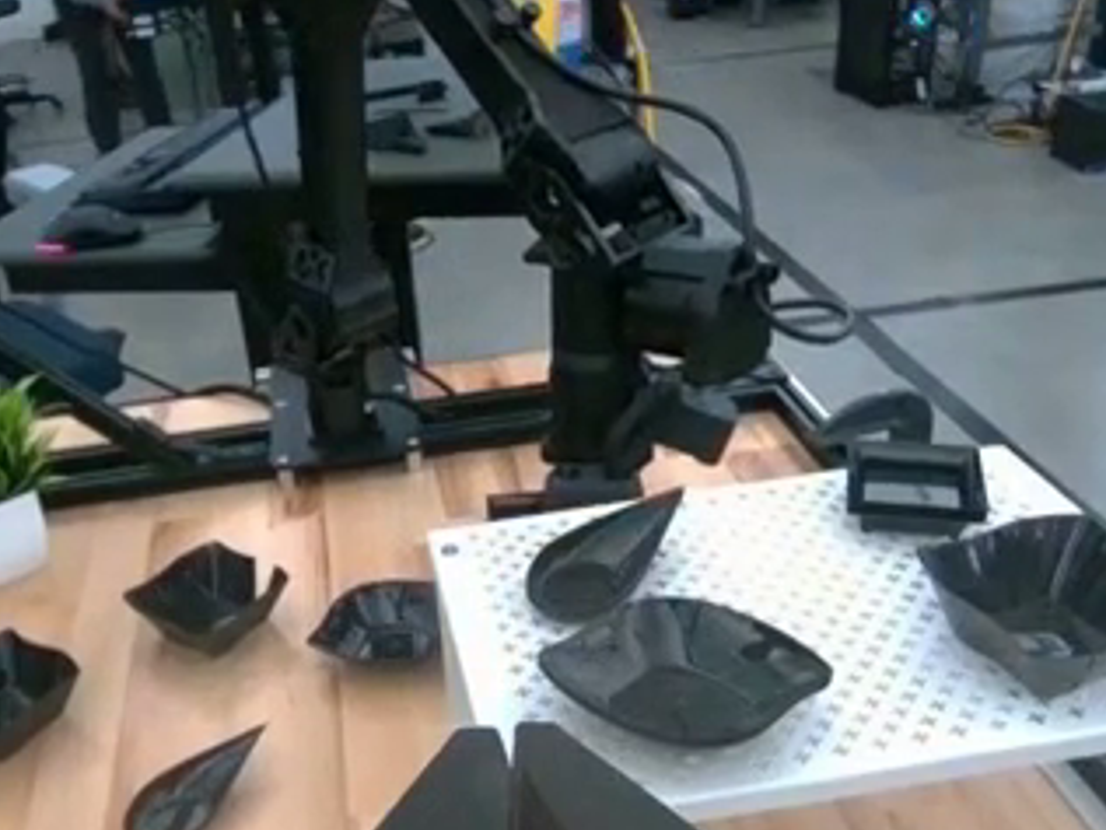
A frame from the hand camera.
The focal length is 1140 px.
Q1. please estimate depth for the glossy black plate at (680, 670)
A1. 44.4 centimeters

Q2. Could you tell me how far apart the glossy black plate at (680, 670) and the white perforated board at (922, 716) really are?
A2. 10.0 centimeters

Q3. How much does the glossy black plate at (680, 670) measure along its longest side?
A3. 10.9 centimeters

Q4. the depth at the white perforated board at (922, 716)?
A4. 45.0 centimeters

